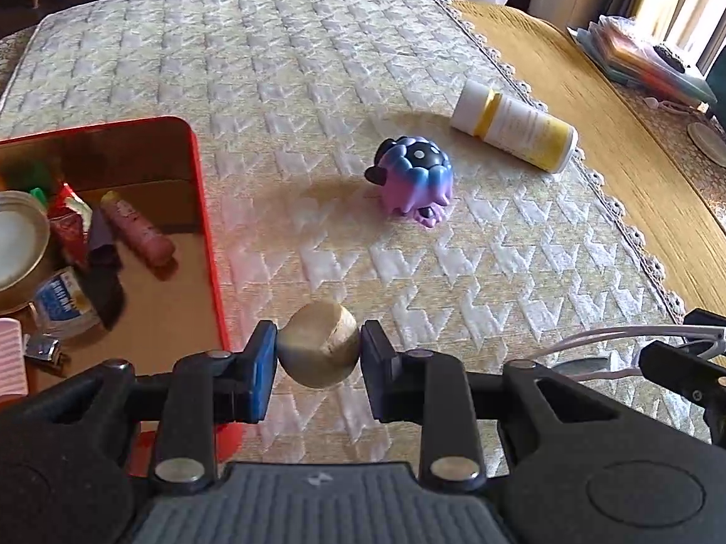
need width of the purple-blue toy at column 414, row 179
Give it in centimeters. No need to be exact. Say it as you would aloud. five centimetres
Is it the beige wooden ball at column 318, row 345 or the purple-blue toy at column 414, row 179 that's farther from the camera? the purple-blue toy
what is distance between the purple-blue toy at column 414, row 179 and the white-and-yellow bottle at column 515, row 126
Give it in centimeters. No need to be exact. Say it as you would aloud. thirteen centimetres
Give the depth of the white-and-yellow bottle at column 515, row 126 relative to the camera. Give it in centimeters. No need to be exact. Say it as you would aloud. thirty-five centimetres
